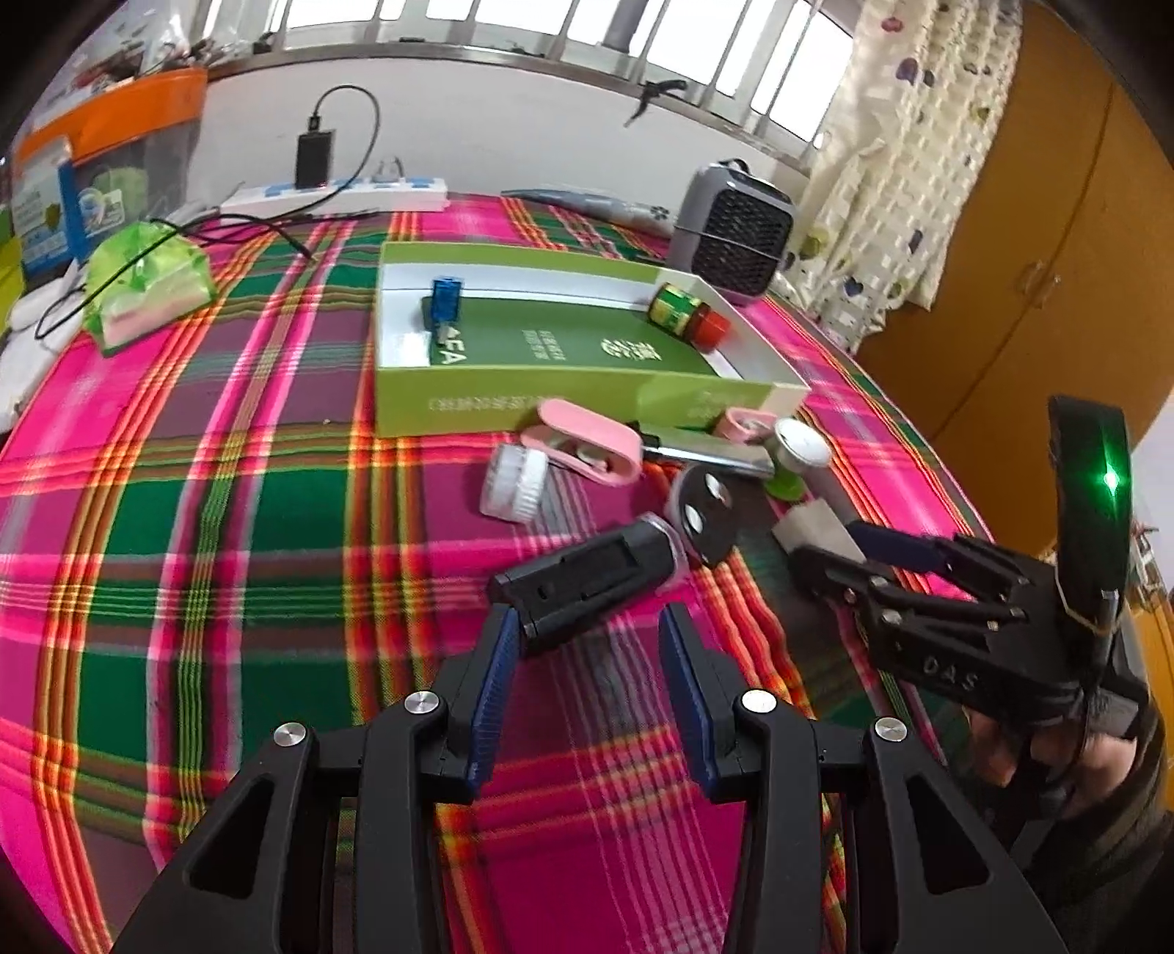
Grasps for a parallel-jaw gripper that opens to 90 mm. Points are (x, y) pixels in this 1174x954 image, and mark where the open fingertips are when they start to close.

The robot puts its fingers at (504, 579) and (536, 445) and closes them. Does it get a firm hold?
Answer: No

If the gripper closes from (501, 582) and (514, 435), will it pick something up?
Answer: No

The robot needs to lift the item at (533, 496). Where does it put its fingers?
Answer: [[456, 487], [563, 512]]

